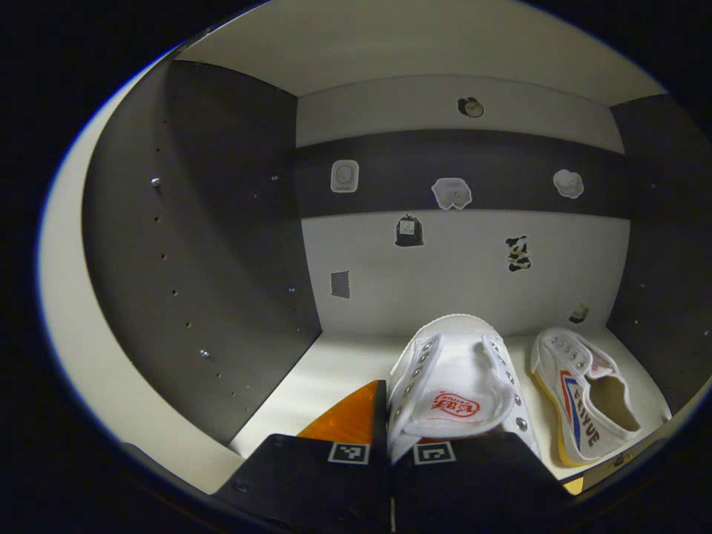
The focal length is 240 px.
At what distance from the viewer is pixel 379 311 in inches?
13.21

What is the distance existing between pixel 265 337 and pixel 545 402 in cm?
32.5

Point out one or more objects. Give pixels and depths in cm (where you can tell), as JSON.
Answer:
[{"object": "white sneaker", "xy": [455, 386]}, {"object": "shelved sneaker", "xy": [584, 393]}, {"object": "shelf", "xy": [354, 363], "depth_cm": 29.6}]

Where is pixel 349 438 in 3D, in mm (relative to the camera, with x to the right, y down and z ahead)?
(-6, 80, 74)

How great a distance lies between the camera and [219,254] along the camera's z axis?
190mm

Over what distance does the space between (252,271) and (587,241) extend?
0.43 metres

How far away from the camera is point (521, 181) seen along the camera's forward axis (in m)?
0.22

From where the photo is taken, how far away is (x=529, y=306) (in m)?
0.27

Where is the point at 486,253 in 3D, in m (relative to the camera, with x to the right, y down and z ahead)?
(0.162, -0.020, 0.263)

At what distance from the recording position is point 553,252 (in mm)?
231

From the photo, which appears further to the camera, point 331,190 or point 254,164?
point 331,190

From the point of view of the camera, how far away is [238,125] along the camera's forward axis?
18.2 cm

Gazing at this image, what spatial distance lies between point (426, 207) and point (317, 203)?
14.2 cm

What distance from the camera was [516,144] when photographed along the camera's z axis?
20.2cm

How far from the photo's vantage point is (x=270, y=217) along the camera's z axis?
0.26 metres

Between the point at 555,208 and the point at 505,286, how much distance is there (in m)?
0.14

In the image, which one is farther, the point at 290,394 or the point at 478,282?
the point at 478,282

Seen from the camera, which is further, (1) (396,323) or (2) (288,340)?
(1) (396,323)
